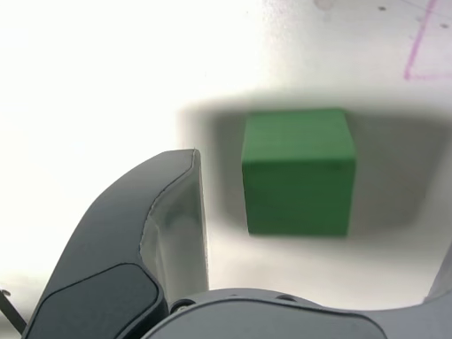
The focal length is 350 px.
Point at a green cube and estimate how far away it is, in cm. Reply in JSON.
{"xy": [298, 153], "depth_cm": 12.6}
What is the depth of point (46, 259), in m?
0.265
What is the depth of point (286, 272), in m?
0.220
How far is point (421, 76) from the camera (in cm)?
13.3
